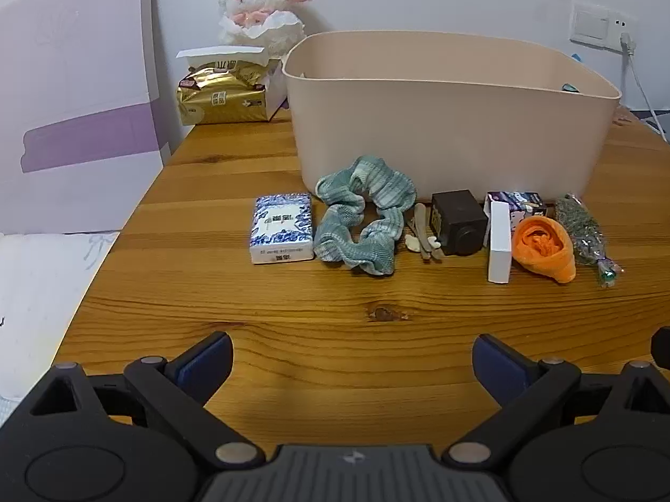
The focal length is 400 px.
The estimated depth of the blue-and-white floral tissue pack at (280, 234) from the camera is 29.6 cm.
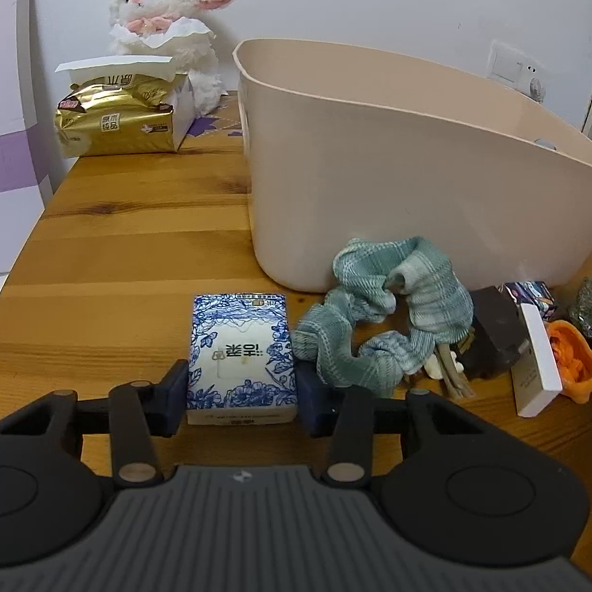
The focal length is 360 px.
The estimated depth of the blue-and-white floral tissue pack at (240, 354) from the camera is 15.0 cm.
